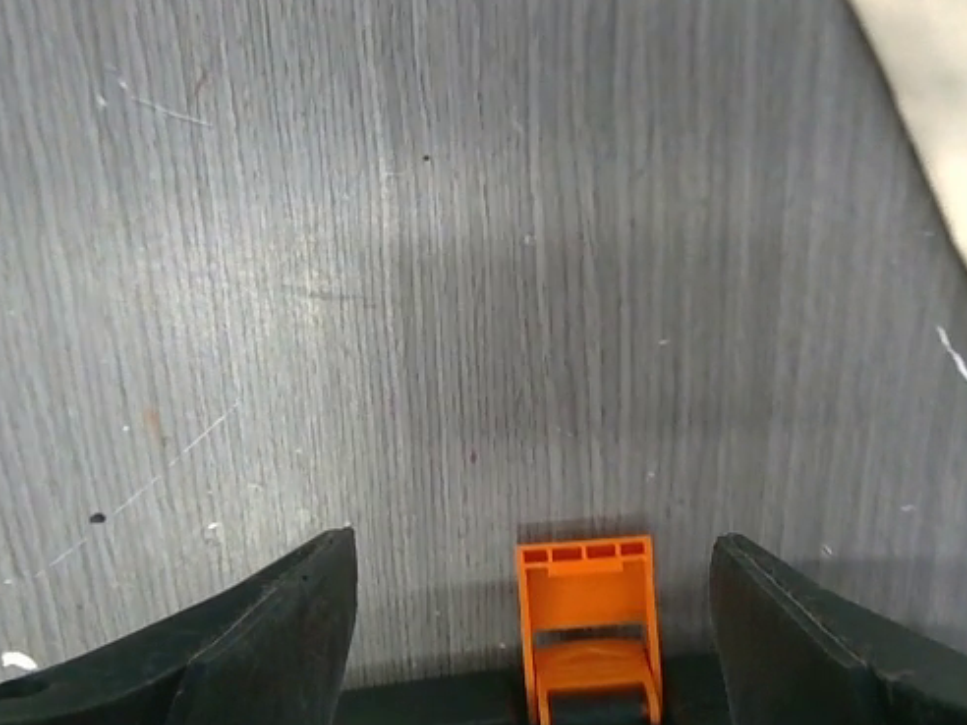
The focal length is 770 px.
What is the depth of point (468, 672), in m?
0.22
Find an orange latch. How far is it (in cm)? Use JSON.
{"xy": [588, 586], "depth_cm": 21.0}
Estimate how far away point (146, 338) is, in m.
0.19
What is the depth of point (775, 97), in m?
0.18
